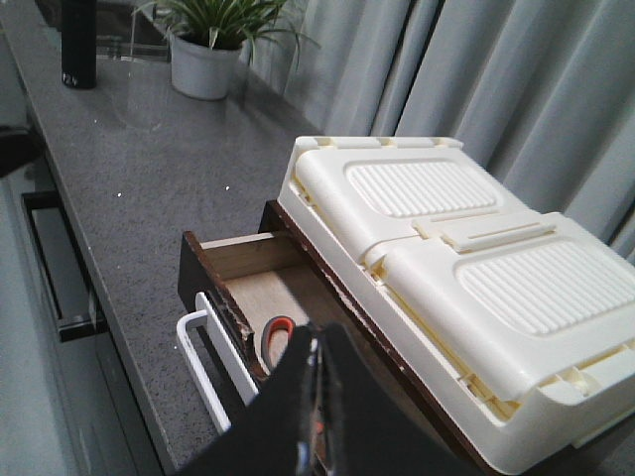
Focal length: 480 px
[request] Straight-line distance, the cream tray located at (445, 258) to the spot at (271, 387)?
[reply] The distance is about 12.4 inches.
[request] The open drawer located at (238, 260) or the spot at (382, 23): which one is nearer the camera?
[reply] The open drawer located at (238, 260) is closer to the camera.
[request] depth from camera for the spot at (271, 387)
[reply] Approximately 3.3 inches.
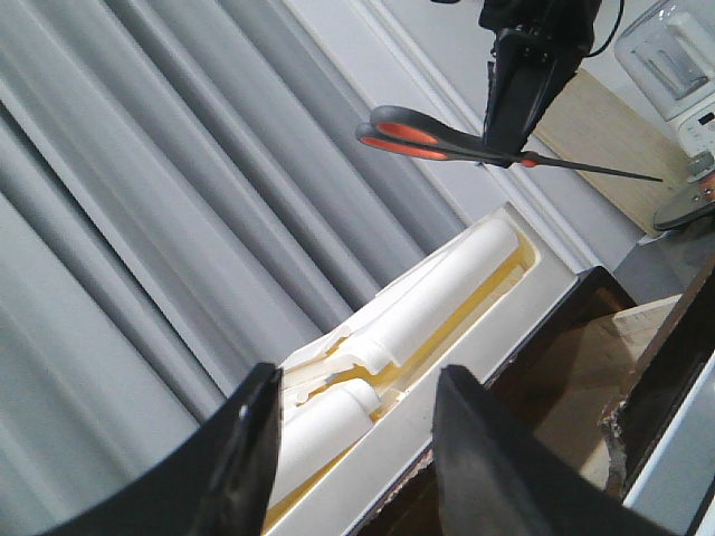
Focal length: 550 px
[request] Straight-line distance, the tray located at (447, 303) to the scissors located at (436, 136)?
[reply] The distance is about 4.1 inches.
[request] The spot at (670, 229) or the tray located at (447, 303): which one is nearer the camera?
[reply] The tray located at (447, 303) is closer to the camera.
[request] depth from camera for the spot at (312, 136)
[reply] Approximately 39.3 inches.
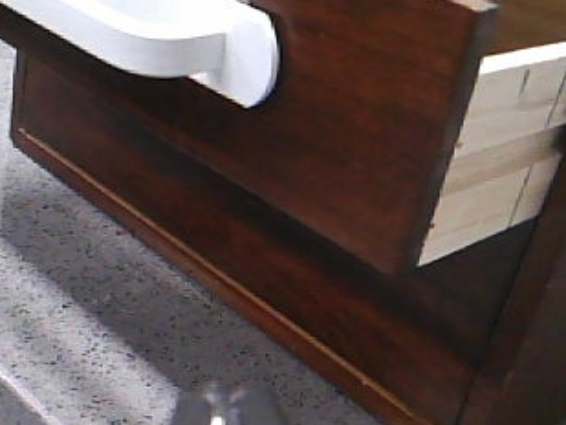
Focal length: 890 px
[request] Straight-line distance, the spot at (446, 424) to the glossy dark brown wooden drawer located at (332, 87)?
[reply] The distance is about 6.3 inches.
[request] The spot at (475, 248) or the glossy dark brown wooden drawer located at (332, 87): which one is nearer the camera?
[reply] The glossy dark brown wooden drawer located at (332, 87) is closer to the camera.
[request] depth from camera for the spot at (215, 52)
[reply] Approximately 10.7 inches.
